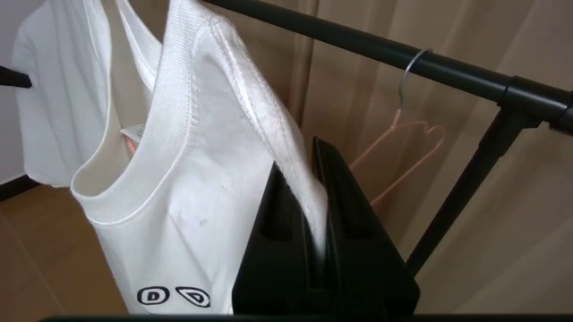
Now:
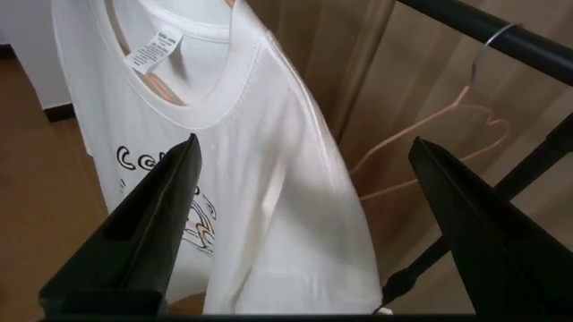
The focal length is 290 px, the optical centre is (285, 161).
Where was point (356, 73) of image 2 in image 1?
[296, 100]
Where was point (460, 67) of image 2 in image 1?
[389, 80]
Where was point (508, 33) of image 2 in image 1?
[421, 59]
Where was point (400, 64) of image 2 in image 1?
[335, 86]
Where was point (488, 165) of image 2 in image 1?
[435, 163]
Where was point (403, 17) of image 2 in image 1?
[327, 43]
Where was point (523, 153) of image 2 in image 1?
[461, 147]
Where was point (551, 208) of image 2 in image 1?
[498, 192]
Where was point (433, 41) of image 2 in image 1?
[359, 61]
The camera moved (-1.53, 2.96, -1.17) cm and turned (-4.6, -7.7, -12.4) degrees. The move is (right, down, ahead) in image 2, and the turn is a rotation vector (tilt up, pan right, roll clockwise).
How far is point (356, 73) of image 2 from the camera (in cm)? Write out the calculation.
Same point in image 1: (296, 100)
Lens distortion: small
Corrected for the turn = (296, 100) rotated by (4.6, 7.7, 12.4) degrees = (352, 82)
Parallax in y = 82 - 73 = 9 px, too small to triangulate
Estimated depth ≈ 77.3 cm
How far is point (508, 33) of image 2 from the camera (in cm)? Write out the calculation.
Same point in image 1: (421, 59)
Lens distortion: small
Corrected for the turn = (421, 59) rotated by (4.6, 7.7, 12.4) degrees = (501, 63)
Parallax in y = 63 - 33 = 30 px
Pixels from centre = 63 - 161 = -98 px
Depth = (focal length × move down - pixels from centre × move ahead) / parallax = (290 × 2.96 - (-98) × (-1.17)) / 30 = (858.4 - 114.66) / 30 = 743.74 / 30 = 24.8 cm
